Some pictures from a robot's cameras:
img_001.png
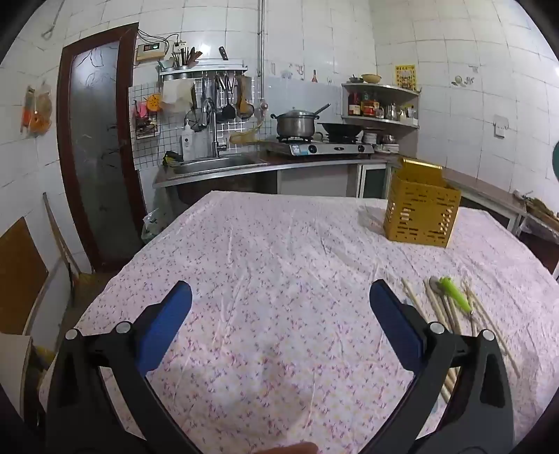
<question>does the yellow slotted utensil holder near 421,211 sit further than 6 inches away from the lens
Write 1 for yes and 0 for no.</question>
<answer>1</answer>
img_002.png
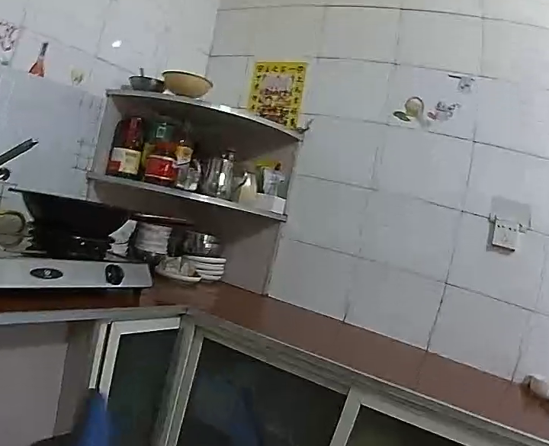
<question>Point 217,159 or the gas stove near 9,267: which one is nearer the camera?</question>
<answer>The gas stove near 9,267.</answer>
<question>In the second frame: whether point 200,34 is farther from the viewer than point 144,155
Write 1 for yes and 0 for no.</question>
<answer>1</answer>
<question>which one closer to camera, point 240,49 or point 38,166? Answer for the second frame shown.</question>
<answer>Point 38,166.</answer>
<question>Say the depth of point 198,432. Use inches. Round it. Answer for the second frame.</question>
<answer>50 inches.</answer>
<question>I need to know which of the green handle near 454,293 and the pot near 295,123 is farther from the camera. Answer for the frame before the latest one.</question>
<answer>The pot.</answer>
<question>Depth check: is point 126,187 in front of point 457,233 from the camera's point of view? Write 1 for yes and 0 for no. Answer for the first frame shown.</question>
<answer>0</answer>
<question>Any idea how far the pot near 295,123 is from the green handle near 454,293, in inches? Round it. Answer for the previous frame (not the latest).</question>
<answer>48 inches.</answer>
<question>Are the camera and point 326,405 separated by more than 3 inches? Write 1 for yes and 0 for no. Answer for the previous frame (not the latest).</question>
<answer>1</answer>
